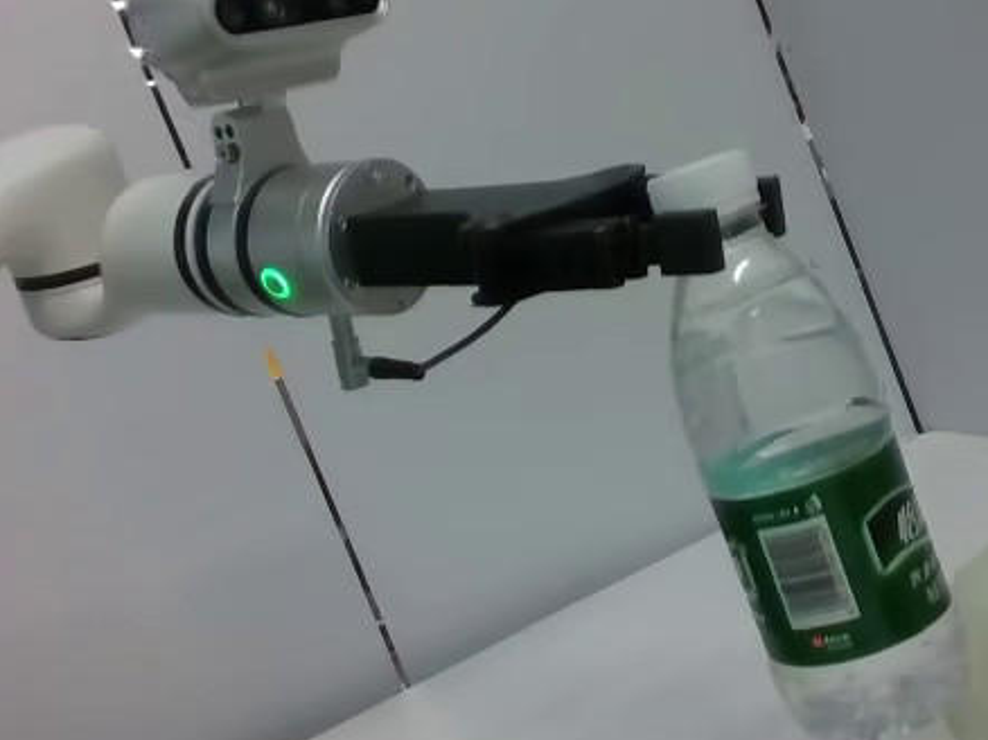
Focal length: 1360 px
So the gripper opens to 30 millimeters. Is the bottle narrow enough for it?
No
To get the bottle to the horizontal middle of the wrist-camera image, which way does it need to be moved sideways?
left
